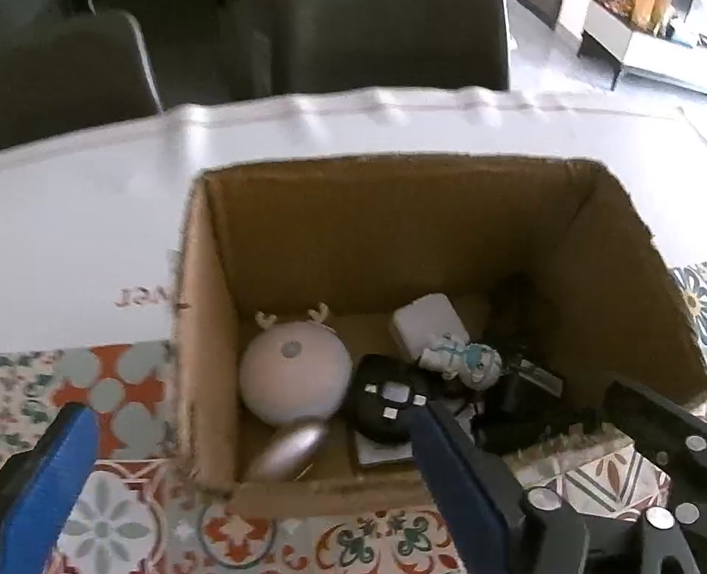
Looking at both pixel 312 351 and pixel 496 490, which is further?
pixel 312 351

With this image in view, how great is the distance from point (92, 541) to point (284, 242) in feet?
0.78

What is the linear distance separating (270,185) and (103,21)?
1.410 ft

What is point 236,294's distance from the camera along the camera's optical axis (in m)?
0.29

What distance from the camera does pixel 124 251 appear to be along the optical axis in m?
0.37

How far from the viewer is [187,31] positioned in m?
2.02

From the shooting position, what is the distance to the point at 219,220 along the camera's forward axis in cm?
23.3

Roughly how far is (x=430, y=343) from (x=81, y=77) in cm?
51.5

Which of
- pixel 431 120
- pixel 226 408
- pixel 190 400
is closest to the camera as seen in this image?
pixel 190 400

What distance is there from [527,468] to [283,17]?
2.154 feet

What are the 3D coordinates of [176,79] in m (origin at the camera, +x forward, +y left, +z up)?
(1.726, 0.733, 0.918)

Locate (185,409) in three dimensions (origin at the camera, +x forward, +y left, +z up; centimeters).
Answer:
(14.5, 5.7, -4.3)

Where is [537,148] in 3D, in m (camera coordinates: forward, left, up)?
(0.488, -0.223, 0.157)

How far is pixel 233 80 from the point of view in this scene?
60.41 inches

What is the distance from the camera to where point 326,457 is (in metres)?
0.28

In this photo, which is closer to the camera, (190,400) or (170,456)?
(190,400)

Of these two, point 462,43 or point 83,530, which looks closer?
point 83,530

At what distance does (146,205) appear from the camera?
15.67 inches

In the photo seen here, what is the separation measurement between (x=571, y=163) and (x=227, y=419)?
0.798 feet

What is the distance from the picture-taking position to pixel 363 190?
235 mm

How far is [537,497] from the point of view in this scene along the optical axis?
0.08 meters

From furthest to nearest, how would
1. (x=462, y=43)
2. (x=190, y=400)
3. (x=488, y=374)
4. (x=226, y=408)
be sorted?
(x=462, y=43) > (x=488, y=374) > (x=226, y=408) > (x=190, y=400)

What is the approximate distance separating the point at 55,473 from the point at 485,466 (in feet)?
0.31
